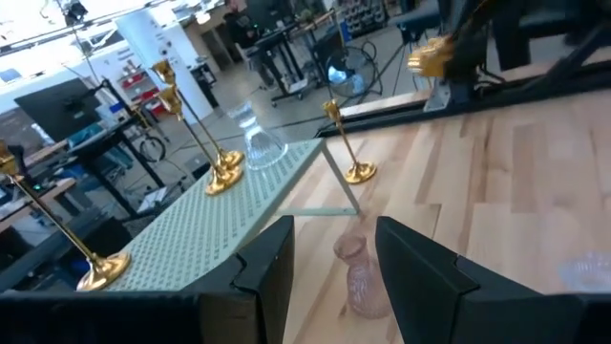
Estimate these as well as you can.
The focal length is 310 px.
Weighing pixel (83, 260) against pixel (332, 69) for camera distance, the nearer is pixel (83, 260).
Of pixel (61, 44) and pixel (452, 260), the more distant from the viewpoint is pixel (61, 44).
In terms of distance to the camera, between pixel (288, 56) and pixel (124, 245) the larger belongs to pixel (288, 56).
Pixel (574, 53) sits 0.5 m from the camera.
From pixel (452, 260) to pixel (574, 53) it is 0.6 m.
